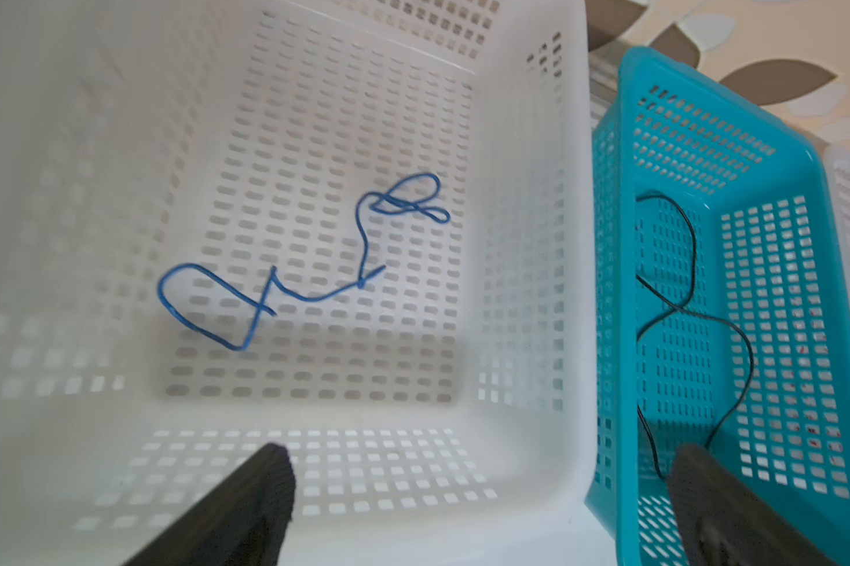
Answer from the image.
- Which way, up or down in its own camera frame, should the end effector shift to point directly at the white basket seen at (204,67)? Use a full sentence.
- Going by the hand-eye camera, the hand must shift toward the white basket seen at (204,67) up.
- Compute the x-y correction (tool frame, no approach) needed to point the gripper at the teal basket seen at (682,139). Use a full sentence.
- Lining the jaws up with the teal basket seen at (682,139) requires a translation of 19.4 cm to the right and 0.5 cm up.
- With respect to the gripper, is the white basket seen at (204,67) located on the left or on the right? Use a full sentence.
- The side of the gripper that the white basket seen at (204,67) is on is the left.
